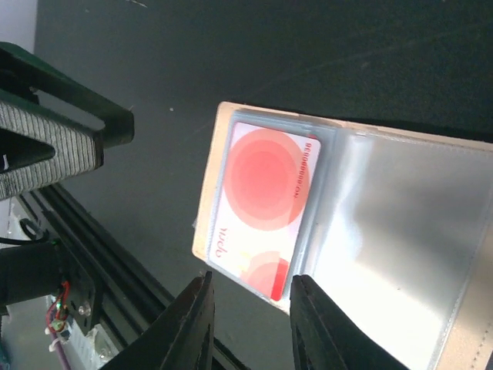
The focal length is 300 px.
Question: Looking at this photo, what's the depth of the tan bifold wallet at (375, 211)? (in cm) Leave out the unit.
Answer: 12.8

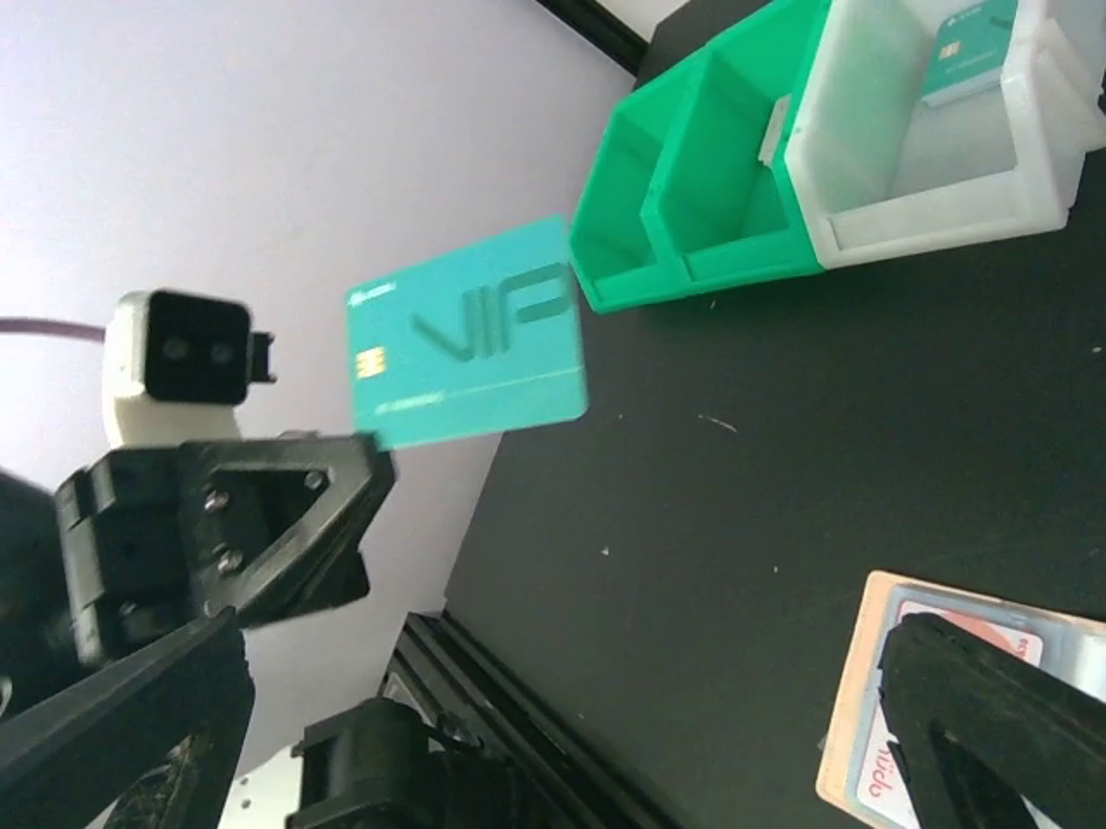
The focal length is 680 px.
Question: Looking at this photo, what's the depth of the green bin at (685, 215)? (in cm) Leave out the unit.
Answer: 47.6

